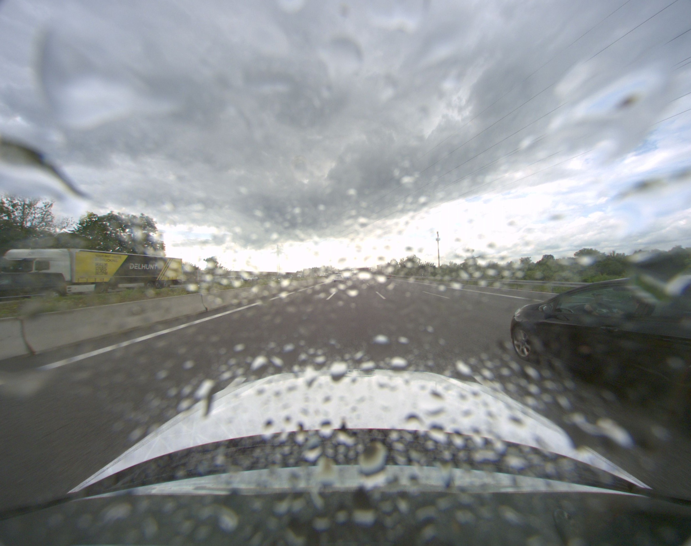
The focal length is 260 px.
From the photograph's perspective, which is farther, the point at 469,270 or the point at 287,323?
the point at 469,270

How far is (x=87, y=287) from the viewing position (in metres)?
23.3

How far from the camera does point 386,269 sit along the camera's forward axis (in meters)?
64.9

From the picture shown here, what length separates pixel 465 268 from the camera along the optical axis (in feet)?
156

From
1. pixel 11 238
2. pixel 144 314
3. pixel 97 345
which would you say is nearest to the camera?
pixel 97 345

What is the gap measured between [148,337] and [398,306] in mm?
9217

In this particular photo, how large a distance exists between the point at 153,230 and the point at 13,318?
176ft

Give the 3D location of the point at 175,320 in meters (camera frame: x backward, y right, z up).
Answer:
(-9.10, -6.18, -1.71)

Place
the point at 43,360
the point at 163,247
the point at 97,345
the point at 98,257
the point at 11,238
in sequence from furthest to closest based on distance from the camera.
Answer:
1. the point at 163,247
2. the point at 11,238
3. the point at 98,257
4. the point at 97,345
5. the point at 43,360

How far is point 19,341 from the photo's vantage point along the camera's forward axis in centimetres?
509

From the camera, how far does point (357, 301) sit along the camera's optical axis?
14.5 m

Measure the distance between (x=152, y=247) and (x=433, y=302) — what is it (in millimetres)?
51975

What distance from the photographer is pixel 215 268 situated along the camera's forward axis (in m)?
70.4

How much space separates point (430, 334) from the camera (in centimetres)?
643

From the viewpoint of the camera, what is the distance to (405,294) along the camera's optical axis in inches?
728

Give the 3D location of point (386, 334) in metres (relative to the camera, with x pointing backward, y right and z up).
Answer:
(-6.54, 0.91, -1.58)

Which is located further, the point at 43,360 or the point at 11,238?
the point at 11,238

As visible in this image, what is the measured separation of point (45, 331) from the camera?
5551mm

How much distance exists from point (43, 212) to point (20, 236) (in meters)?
5.46

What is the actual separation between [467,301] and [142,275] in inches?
1307

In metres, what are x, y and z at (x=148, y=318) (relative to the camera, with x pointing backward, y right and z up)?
(-8.22, -6.43, -1.47)

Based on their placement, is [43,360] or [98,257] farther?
[98,257]

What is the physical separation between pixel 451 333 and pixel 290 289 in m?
21.2
